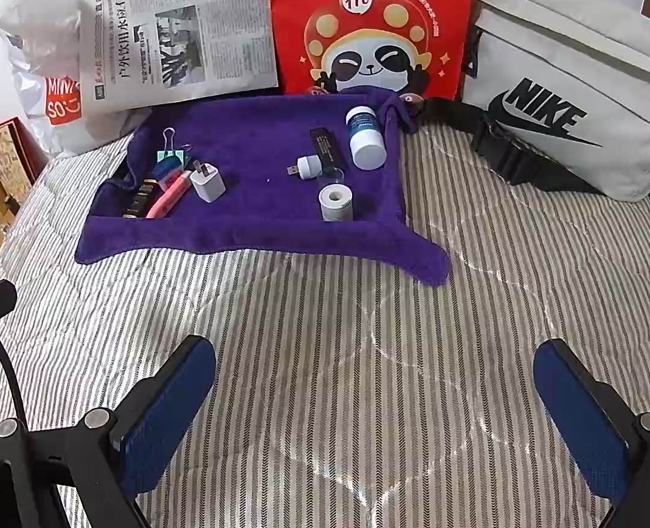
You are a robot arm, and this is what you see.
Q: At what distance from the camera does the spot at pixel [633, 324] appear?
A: 0.255 meters
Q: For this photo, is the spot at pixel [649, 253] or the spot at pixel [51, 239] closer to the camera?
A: the spot at pixel [649, 253]
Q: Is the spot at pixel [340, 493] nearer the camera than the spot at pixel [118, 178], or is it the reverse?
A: the spot at pixel [340, 493]
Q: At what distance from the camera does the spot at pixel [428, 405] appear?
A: 0.254 meters
